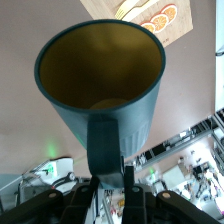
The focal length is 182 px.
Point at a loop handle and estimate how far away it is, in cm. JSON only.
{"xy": [104, 146], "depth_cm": 9.9}
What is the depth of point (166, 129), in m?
1.340
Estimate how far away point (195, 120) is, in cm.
143.9
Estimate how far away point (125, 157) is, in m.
0.152
